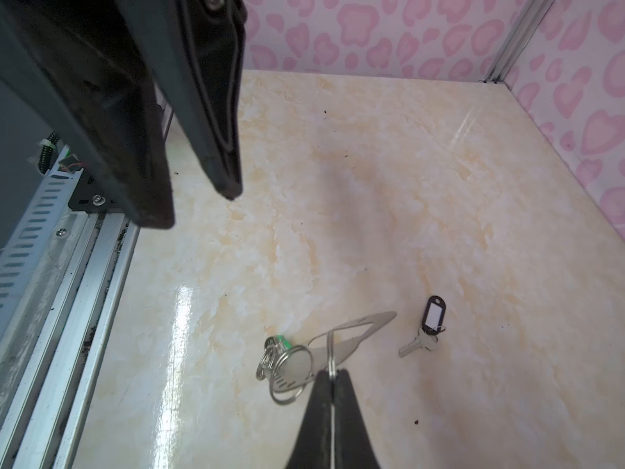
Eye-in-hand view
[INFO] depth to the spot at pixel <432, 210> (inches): 15
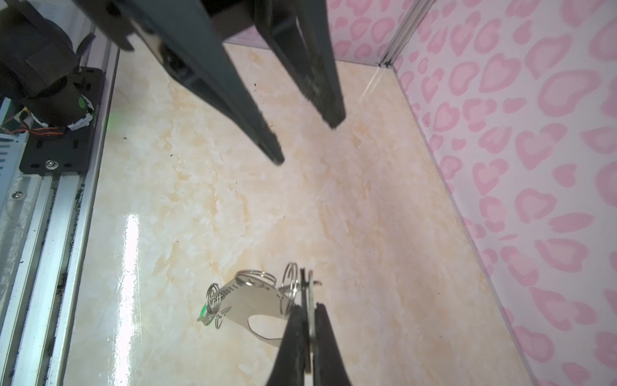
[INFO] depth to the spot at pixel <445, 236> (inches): 19
